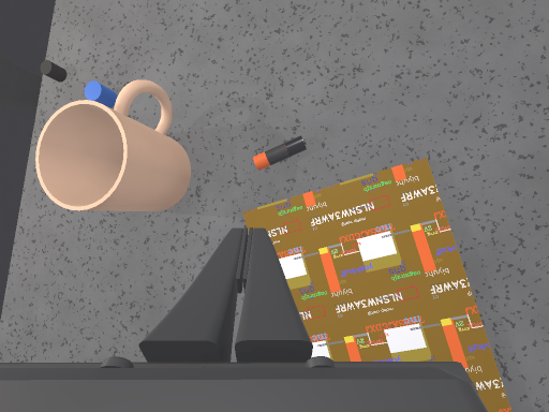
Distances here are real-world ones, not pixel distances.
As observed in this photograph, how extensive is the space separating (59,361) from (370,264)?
14.37 inches

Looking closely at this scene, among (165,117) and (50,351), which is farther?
(50,351)

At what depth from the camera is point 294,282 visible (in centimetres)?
22.1

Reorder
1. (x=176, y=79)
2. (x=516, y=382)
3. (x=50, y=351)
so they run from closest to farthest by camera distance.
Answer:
1. (x=516, y=382)
2. (x=176, y=79)
3. (x=50, y=351)

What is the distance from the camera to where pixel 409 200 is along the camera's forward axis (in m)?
0.20

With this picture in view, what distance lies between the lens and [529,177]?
0.659ft

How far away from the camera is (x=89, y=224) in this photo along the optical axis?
0.935ft

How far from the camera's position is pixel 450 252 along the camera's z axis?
19.7 centimetres

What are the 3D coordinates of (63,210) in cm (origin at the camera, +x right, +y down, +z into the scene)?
(-25.0, 0.6, 29.3)

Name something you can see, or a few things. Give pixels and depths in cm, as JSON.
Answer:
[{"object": "cap", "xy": [53, 71], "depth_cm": 28.4}, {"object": "cylinder", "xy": [100, 93], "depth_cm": 26.2}, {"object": "mug", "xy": [95, 157], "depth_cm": 24.0}, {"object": "battery", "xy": [280, 152], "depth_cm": 22.8}, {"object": "book", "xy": [382, 275], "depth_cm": 20.7}]

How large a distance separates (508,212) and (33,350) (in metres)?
0.52

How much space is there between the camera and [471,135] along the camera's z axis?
210mm

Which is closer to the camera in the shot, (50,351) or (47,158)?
(47,158)

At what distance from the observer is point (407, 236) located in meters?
0.20

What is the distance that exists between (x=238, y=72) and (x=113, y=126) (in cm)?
13.1

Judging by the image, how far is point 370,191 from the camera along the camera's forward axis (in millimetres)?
211

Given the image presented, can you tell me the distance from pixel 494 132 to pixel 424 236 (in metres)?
0.11

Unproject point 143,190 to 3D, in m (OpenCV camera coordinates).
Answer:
(-0.108, -0.013, 0.204)
